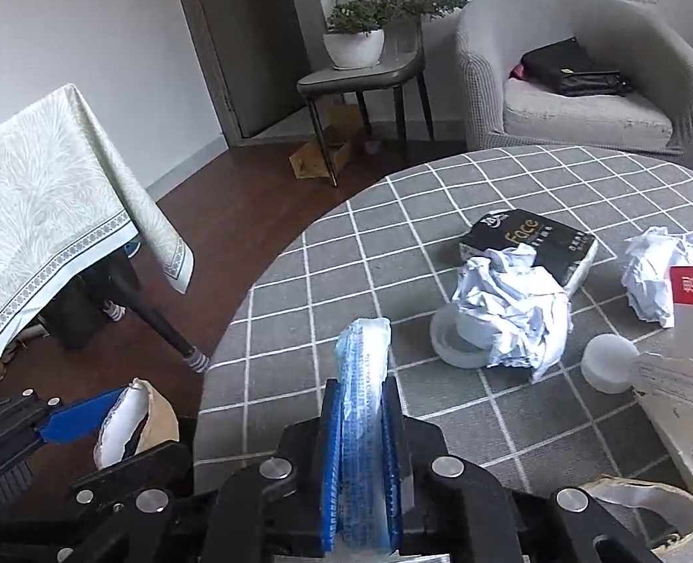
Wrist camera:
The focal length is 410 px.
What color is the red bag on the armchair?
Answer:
Black
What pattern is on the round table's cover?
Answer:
It has a grid of white lines on grey.
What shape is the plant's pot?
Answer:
The pot is round, like a bowl.
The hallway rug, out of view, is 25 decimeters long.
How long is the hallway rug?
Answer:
25 decimeters
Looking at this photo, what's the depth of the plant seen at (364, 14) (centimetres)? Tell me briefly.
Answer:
Around 109.5 centimeters.
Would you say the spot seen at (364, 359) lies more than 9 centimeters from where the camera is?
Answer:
Yes
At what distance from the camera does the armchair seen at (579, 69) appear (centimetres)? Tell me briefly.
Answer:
Maybe 95.7 centimeters.
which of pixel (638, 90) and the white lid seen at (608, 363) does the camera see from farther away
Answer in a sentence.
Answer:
My answer is pixel (638, 90).
